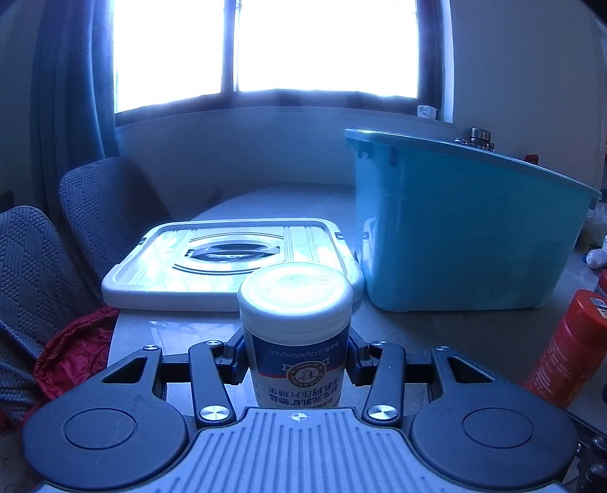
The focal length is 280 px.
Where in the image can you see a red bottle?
[569, 348]

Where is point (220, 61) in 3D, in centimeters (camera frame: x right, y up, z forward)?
(-27.0, 68.4, 76.6)

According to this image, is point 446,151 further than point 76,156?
No

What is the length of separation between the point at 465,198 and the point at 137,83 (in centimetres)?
126.7

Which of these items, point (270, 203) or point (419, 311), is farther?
point (270, 203)

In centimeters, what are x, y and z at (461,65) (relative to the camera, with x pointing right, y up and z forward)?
(49.1, 60.0, 60.3)

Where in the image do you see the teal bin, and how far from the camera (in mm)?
[466, 227], 221 mm

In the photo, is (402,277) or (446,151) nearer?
(446,151)

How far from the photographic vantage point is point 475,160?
18.0 cm

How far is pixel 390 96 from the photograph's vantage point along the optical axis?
808 millimetres

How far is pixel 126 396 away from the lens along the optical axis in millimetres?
60

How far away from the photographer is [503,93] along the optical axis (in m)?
0.606

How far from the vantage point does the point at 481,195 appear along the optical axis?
20.1 cm

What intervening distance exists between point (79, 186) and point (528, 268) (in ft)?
3.036

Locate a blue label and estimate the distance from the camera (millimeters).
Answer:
[295, 358], 99 millimeters

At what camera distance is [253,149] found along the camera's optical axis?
814 millimetres

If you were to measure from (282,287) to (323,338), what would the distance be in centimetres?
2.4

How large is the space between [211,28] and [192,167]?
0.575 m

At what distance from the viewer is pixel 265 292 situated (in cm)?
10.4

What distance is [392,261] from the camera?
25.3 cm

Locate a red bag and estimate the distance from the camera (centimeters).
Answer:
(71, 357), 42.4 centimeters
